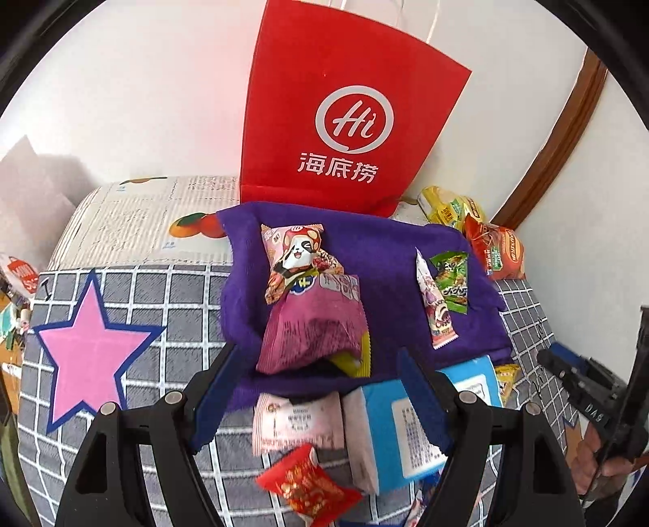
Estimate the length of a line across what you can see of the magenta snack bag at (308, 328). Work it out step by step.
True size ≈ 6.9 cm
Edge pixels: (300, 277), (314, 361)
Size in the image = √((314 − 300)² + (361 − 277)²) = 85 px
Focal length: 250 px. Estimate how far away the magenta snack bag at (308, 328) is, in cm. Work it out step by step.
Distance from the camera = focal length × true size ÷ size in the image = 250 × 6.9 ÷ 85 = 20.3 cm
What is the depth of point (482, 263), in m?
0.35
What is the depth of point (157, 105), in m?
0.23
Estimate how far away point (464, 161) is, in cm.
42.0
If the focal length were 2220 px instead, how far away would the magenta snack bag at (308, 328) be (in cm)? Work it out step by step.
Distance from the camera = focal length × true size ÷ size in the image = 2220 × 6.9 ÷ 85 = 180.2 cm
